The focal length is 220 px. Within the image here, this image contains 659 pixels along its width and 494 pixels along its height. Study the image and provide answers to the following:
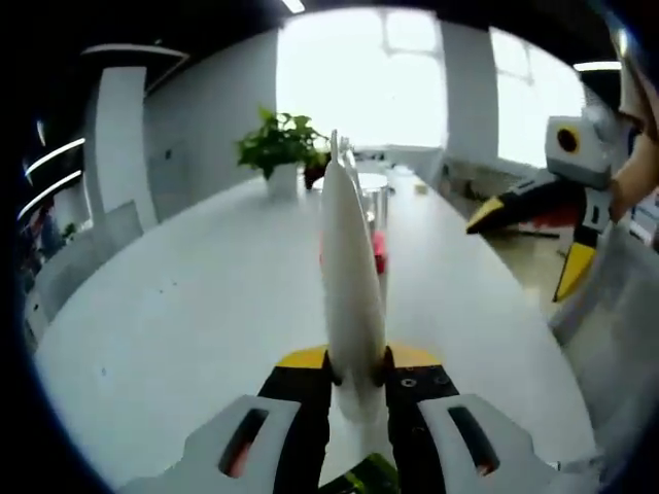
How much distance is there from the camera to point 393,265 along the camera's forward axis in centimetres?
35.2

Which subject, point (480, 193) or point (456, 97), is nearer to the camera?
point (456, 97)

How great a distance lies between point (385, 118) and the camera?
183.1 centimetres

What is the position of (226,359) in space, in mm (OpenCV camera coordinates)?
(-138, 118, 193)

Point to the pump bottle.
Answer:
[370, 221]

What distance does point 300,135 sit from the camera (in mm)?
736

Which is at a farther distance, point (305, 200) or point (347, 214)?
point (305, 200)

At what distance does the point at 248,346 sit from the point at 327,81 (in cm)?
229.2

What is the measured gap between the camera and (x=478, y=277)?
30.6cm

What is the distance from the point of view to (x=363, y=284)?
0.080 meters

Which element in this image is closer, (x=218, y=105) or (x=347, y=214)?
(x=347, y=214)

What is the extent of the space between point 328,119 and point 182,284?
2.061 m

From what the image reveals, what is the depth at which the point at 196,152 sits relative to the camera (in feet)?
6.255

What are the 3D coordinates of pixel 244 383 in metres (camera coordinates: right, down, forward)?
(-0.105, 0.129, 0.171)

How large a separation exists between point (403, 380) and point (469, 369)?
153 mm

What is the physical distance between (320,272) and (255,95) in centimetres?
233.5

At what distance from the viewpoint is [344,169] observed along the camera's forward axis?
7.9 cm

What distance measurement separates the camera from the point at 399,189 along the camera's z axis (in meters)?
0.819

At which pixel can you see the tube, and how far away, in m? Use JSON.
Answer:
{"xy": [352, 293], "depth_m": 0.080}
